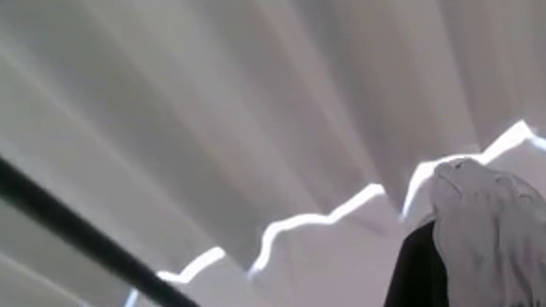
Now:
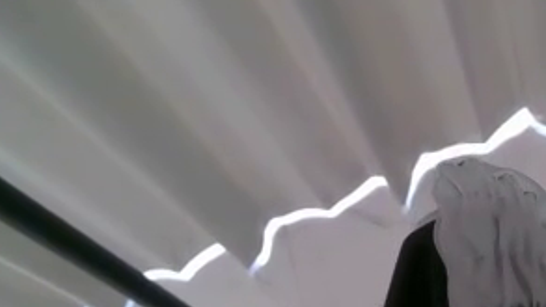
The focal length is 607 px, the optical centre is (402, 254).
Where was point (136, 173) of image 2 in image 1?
[139, 176]
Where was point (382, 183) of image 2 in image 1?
[380, 191]
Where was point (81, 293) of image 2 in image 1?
[81, 292]
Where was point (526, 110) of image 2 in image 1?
[523, 123]
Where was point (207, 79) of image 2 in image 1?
[211, 85]
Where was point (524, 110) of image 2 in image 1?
[521, 123]
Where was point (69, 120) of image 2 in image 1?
[75, 122]
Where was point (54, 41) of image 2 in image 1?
[63, 46]
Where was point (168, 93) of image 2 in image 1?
[172, 99]
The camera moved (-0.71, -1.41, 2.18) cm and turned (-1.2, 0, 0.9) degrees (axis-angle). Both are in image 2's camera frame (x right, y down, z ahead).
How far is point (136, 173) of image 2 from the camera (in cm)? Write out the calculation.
Same point in image 1: (139, 176)
Lens distortion: small
With the camera's turn undone = (139, 176) rotated by (1.2, 0, -0.9) degrees = (137, 167)
Disparity in y = 167 - 173 = -6 px, too small to triangulate
Depth ≈ 118.4 cm
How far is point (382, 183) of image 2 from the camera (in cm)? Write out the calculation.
Same point in image 1: (380, 191)
Lens distortion: small
With the camera's turn undone = (380, 191) rotated by (1.2, 0, -0.9) degrees = (379, 178)
Disparity in y = 178 - 183 = -5 px, too small to triangulate
Depth ≈ 147.8 cm
